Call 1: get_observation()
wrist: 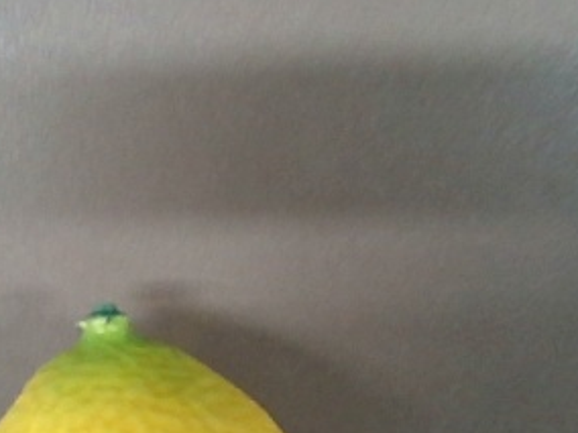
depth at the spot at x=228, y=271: 16 centimeters
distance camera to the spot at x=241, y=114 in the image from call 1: 16 centimeters
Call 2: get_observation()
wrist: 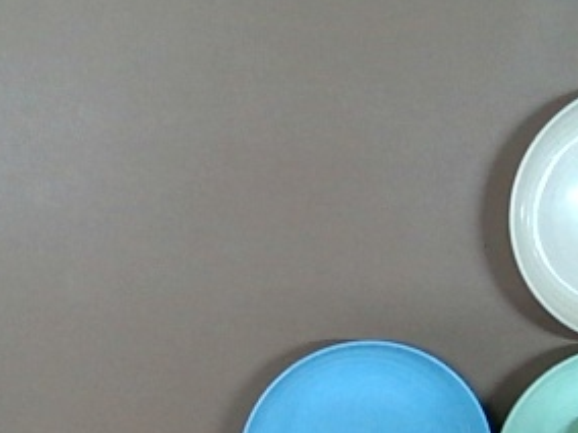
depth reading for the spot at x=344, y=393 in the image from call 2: 62 centimeters
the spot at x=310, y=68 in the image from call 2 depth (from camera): 62 centimeters
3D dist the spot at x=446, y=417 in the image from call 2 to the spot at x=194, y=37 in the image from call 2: 35 centimeters
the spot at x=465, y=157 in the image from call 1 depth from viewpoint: 16 centimeters
